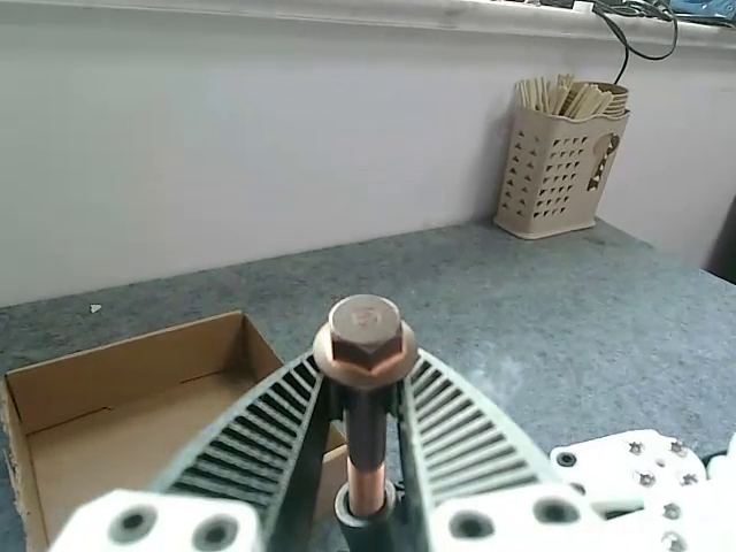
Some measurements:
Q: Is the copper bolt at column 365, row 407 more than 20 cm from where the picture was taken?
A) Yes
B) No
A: B
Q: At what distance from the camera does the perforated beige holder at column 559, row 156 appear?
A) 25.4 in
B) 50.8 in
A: A
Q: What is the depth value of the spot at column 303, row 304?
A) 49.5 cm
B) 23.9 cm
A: A
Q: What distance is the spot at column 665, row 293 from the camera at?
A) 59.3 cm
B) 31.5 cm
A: A
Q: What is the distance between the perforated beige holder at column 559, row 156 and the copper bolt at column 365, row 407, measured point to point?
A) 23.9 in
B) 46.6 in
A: A
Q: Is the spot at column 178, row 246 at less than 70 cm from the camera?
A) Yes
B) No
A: A
